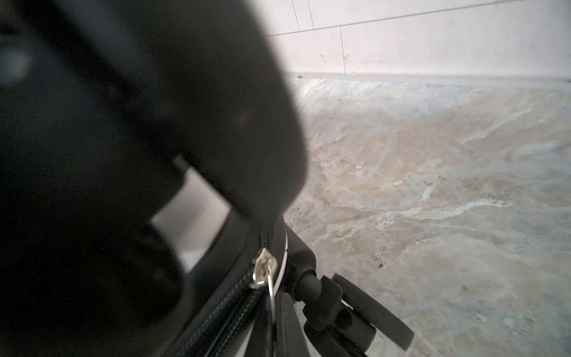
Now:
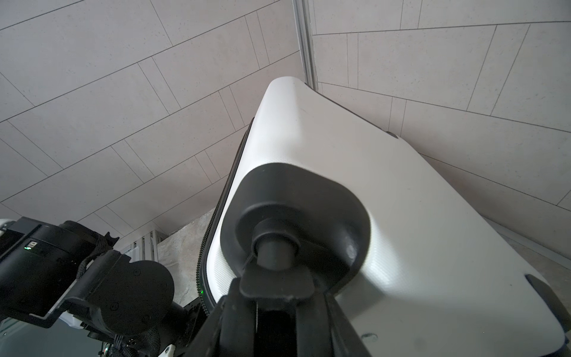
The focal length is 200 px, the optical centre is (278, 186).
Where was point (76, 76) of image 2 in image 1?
out of view
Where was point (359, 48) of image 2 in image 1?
out of view
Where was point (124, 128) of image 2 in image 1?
out of view
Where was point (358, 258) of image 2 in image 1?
moved
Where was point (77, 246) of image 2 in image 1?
moved
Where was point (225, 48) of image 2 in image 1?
out of view
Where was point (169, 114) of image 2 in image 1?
out of view
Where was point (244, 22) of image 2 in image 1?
out of view
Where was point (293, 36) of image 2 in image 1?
out of view
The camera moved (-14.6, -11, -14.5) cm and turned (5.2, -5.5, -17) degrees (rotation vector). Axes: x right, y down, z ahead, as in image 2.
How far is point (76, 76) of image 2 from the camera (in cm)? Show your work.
In image 1: out of view, so can't triangulate
Depth by eye ~ 47.1 cm
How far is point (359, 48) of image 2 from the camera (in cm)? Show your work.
In image 1: out of view, so can't triangulate
Depth by eye ~ 51.3 cm
